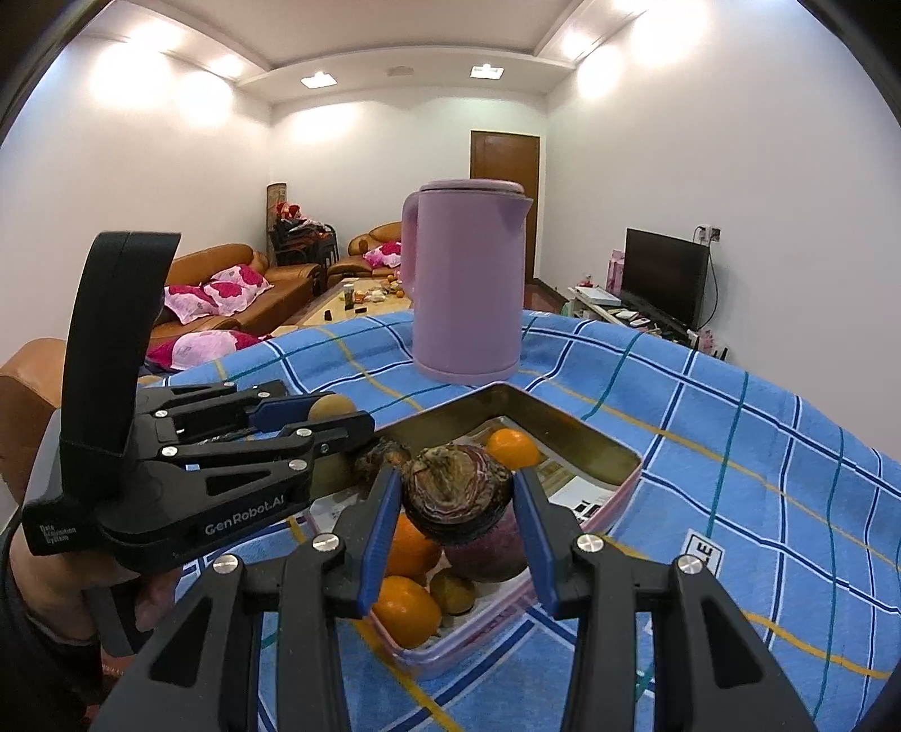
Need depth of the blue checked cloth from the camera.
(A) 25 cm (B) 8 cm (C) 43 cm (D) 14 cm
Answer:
(A)
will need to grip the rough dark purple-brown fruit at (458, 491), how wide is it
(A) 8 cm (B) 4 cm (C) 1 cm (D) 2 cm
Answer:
(B)
